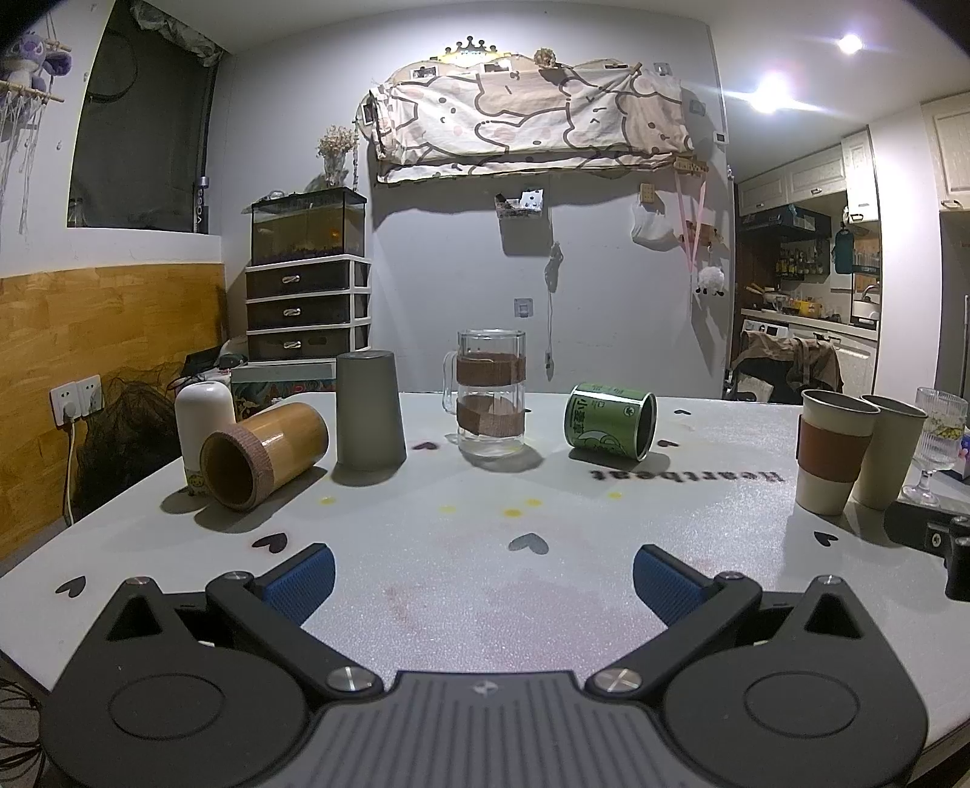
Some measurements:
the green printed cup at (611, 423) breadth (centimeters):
6.9
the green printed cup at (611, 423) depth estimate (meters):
0.447
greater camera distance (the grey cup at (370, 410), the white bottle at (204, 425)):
grey cup
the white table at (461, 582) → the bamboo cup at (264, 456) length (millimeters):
196
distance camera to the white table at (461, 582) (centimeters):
27.4
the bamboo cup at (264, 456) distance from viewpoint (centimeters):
34.4
